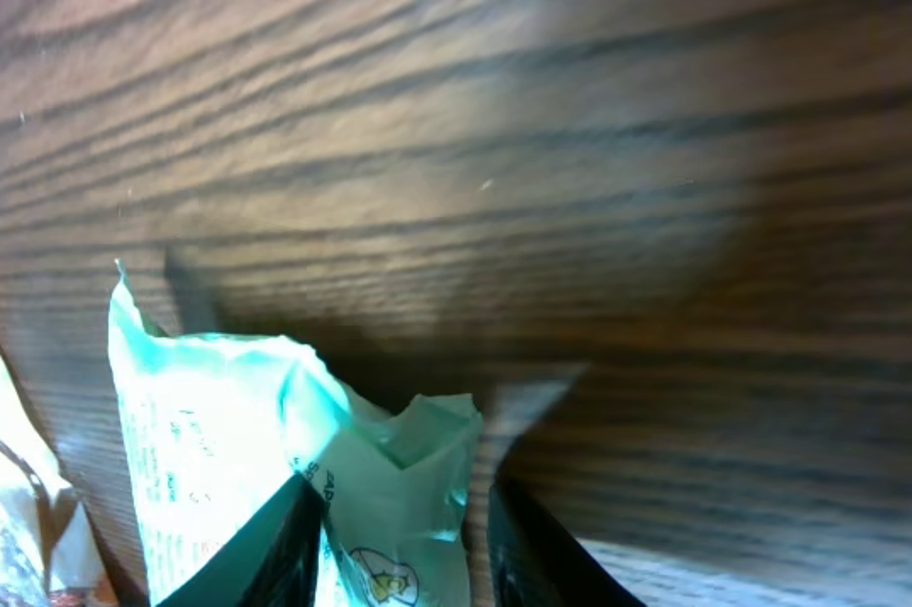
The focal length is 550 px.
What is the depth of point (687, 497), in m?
0.08
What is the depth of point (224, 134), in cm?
9.4
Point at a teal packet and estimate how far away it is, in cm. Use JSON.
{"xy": [239, 412], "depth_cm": 9.2}
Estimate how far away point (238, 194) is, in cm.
9.8
